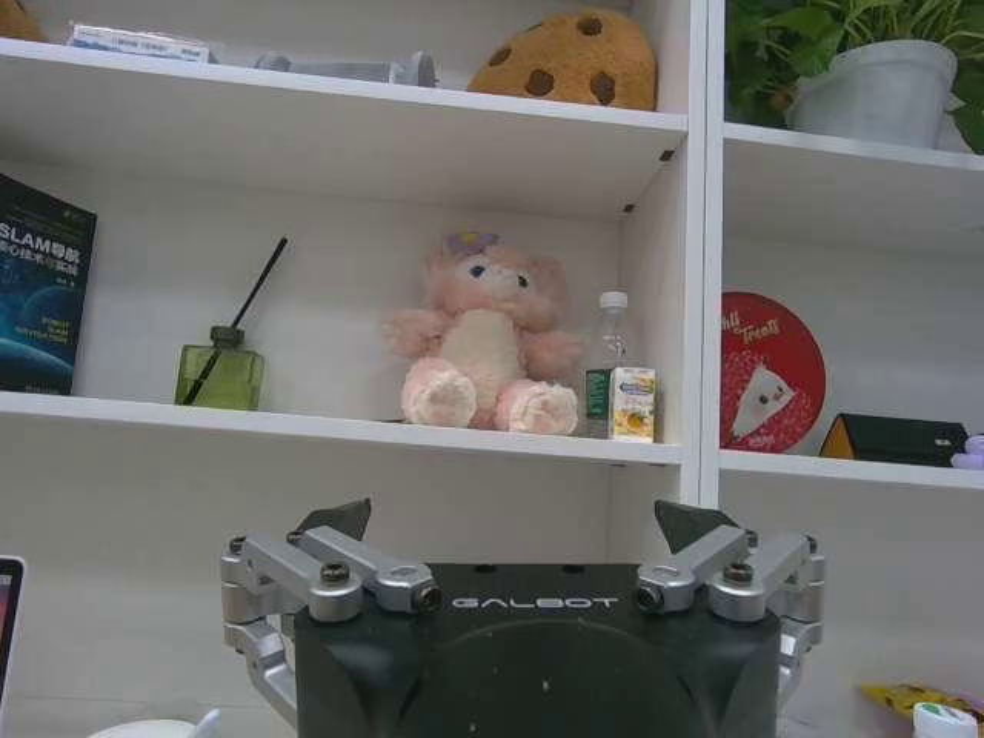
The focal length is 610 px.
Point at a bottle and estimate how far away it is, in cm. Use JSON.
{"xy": [220, 375], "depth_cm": 74.1}
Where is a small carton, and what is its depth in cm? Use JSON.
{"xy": [634, 385], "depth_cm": 61.8}
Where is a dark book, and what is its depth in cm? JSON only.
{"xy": [46, 234], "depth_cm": 72.5}
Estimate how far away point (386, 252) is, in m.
0.816
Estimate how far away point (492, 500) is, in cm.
77.8
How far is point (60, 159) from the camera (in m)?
0.775
